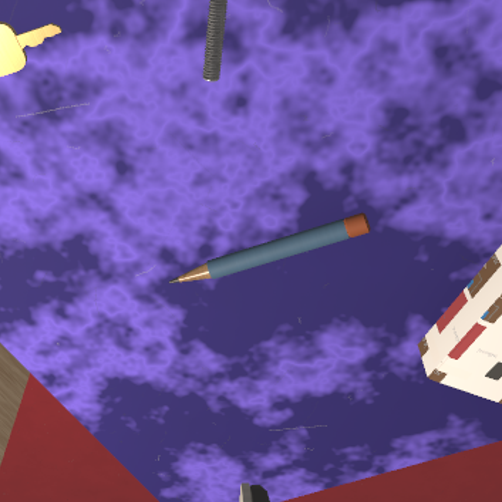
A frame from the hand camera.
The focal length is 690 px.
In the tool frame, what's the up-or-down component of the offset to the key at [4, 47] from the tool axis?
1.5 centimeters up
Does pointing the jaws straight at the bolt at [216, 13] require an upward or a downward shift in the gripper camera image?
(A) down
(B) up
B
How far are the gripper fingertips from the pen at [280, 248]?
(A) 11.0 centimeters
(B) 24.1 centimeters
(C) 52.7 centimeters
B
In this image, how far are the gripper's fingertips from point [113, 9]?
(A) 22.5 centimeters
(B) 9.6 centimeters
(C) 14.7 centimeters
A
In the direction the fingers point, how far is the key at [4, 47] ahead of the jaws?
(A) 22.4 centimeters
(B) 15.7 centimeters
A
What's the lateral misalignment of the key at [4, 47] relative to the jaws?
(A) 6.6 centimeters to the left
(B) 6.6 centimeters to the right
A
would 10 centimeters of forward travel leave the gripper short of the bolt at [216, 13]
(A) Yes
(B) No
A
